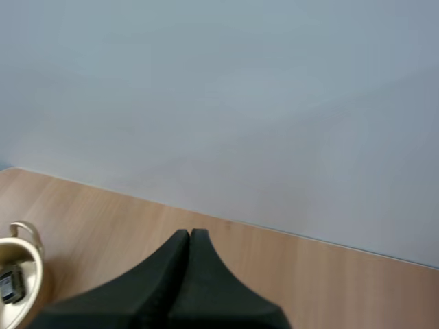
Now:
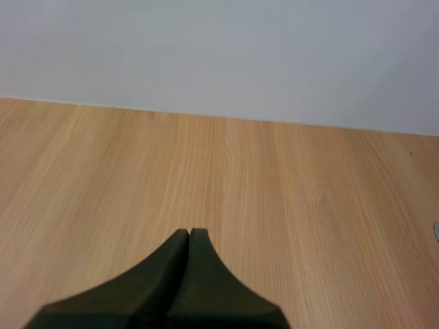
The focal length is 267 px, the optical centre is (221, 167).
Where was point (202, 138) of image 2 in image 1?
[277, 264]
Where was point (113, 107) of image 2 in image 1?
[200, 211]
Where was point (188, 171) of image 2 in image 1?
hidden
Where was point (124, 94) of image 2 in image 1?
[210, 208]
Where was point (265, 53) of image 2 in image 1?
[353, 214]
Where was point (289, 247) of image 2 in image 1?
out of view
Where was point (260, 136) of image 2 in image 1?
[337, 268]
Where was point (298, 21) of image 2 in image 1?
[394, 205]
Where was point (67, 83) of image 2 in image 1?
[164, 194]
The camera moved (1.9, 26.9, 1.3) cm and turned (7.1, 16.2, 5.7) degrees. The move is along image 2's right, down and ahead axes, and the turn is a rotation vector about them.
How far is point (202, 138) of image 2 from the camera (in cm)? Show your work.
In image 1: (277, 264)
Lens distortion: small
Without the rotation = (277, 264) rotated by (-7.1, -16.2, -5.7) degrees = (213, 298)
Parallax in y = 298 - 138 = 160 px
Pixels from centre = 298 - 167 = 131 px
Depth = (focal length · move down - pixels from centre · move ahead) / parallax = (267 · 26.9 - 131 · 1.3) / 160 = (7182.3 - 170.3) / 160 = 7012 / 160 = 43.8 cm
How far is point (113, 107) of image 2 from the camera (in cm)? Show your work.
In image 1: (200, 211)
Lens distortion: small
Without the rotation = (200, 211) rotated by (-7.1, -16.2, -5.7) degrees = (125, 256)
Parallax in y = 256 - 107 = 149 px
Pixels from centre = 256 - 167 = 89 px
Depth = (focal length · move down - pixels from centre · move ahead) / parallax = (267 · 26.9 - 89 · 1.3) / 149 = (7182.3 - 115.7) / 149 = 7066.6 / 149 = 47.4 cm
